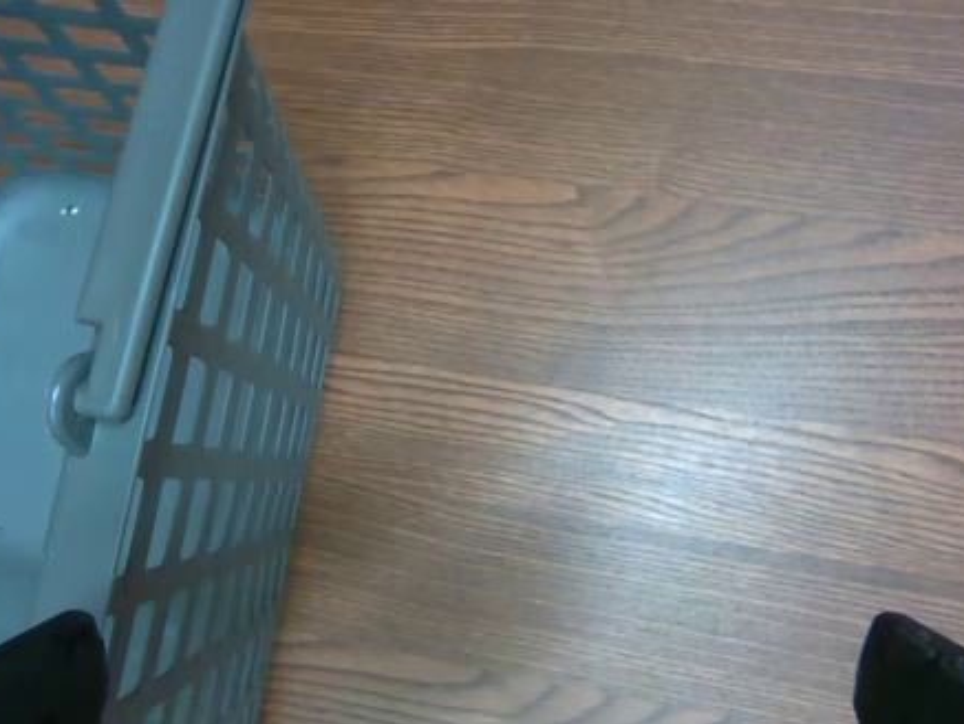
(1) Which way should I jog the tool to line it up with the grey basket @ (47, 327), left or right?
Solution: left
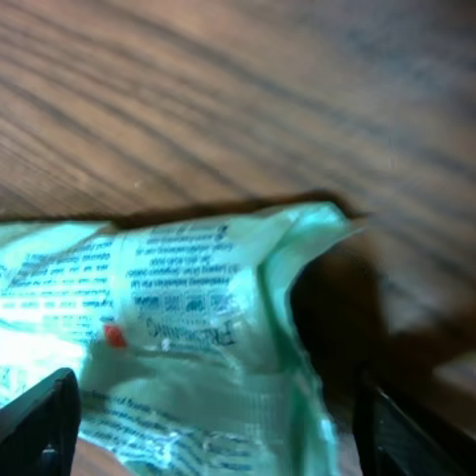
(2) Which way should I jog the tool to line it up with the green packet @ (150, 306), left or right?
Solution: left
